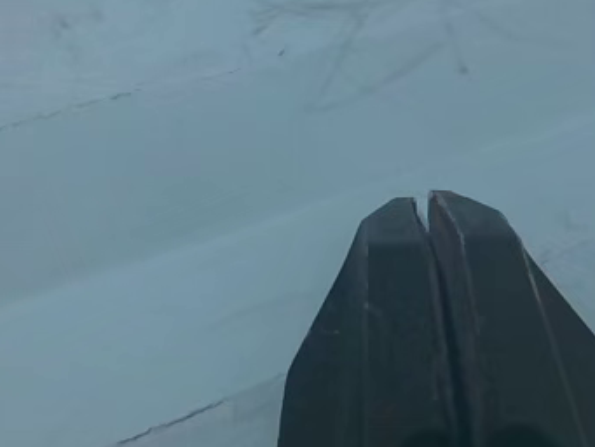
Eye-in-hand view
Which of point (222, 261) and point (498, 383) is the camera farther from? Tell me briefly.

Point (222, 261) lies farther out.

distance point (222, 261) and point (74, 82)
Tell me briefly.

Straight line: 4.5 cm.

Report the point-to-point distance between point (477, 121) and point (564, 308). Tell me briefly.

5.2 cm

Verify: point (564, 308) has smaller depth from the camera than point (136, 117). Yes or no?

Yes.

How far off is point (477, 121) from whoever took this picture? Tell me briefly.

Point (477, 121) sits about 11.5 cm away.

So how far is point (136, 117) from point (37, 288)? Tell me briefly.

~3.2 cm

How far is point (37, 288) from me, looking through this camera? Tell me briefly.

Point (37, 288) sits about 11.0 cm away.

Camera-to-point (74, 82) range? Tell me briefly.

About 12.5 cm from the camera.

